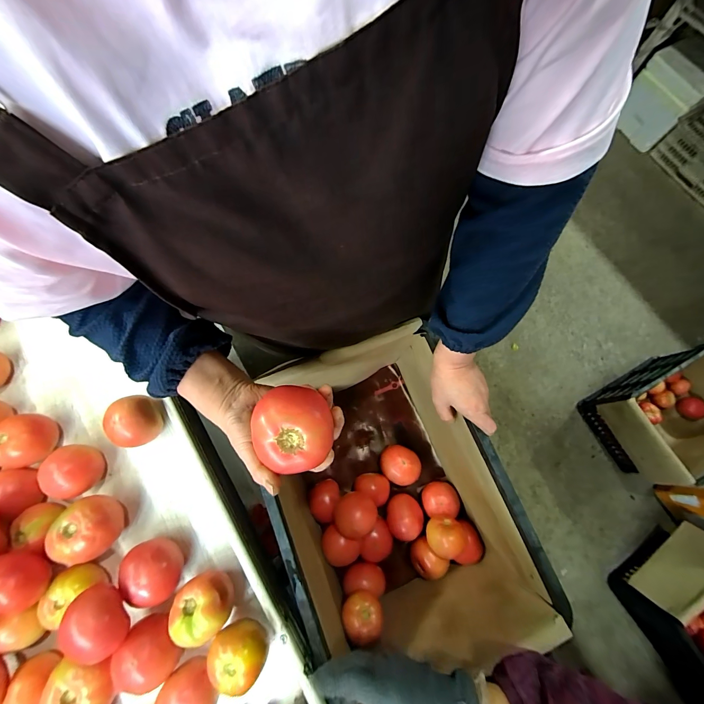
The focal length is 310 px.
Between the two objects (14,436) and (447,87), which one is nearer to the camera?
(447,87)

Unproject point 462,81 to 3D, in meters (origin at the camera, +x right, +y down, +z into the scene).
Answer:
(0.060, -0.148, 0.168)

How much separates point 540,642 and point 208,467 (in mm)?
531

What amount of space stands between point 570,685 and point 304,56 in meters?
0.576

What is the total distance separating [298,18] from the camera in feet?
0.426

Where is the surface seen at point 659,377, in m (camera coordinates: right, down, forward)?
(1.118, 0.093, 1.117)

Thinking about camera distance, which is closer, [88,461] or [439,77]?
[439,77]

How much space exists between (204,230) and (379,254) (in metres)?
0.133

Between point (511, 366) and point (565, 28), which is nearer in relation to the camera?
point (565, 28)

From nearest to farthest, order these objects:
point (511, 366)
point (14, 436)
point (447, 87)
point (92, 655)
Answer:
point (447, 87)
point (92, 655)
point (14, 436)
point (511, 366)

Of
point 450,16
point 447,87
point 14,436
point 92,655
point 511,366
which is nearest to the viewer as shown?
point 450,16

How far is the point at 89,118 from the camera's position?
0.445 ft

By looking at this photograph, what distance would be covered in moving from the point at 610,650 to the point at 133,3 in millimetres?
1876

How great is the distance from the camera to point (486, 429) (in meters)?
0.450

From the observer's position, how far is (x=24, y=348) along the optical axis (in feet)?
1.880

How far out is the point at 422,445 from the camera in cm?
69.7

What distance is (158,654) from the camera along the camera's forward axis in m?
0.422

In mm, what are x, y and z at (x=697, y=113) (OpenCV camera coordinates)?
(1495, -1030, 1329)

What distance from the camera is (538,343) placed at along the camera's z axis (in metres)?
1.347

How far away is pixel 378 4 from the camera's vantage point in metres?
0.135

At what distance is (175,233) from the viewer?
0.605 ft

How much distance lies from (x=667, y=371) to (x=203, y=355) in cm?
153.7

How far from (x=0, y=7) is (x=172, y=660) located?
654 millimetres
